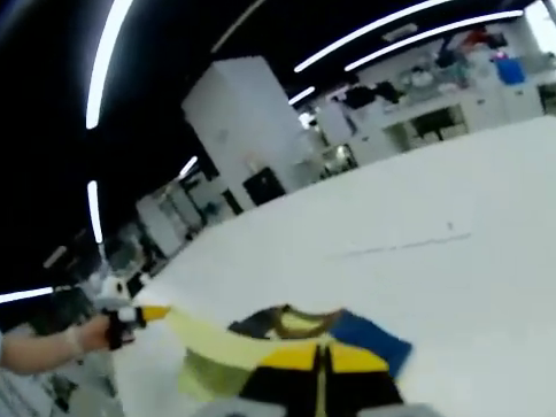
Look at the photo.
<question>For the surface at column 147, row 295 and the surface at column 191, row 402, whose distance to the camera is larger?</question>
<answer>the surface at column 147, row 295</answer>
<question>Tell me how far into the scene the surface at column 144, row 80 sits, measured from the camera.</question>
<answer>about 2.72 meters</answer>
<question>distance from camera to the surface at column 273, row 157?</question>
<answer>about 2.91 meters</answer>
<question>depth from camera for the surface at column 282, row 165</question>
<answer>about 2.96 meters</answer>
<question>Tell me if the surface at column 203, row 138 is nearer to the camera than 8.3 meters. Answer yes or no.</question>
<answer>yes</answer>
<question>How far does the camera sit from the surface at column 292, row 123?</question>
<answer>about 3.26 meters</answer>
